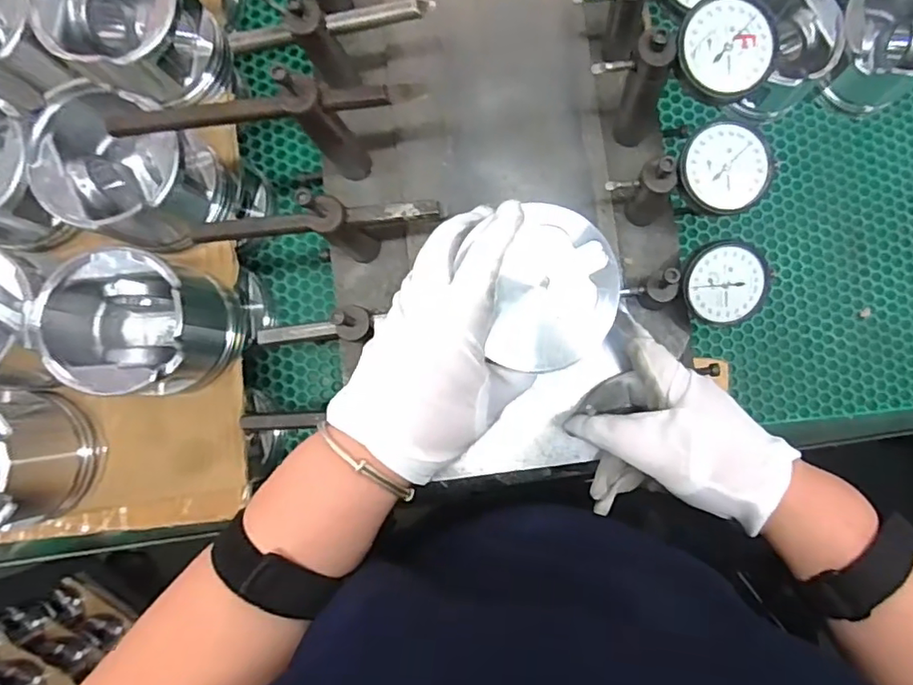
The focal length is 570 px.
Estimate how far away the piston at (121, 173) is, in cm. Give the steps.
Endpoints: (31, 138), (239, 203)
Actual size ≈ 15.3 cm
Size in pixels = √((239 − 31)² + (203 − 138)²) = 218 px
Distance = focal length × actual size ÷ size in pixels = 570 × 15.3 ÷ 218 = 40.0 cm
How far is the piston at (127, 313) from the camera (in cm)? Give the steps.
Endpoints: (30, 324), (250, 324)
Actual size ≈ 15.0 cm
Size in pixels = 250 − 30 = 220 px
Distance = focal length × actual size ÷ size in pixels = 570 × 15.0 ÷ 220 = 38.9 cm
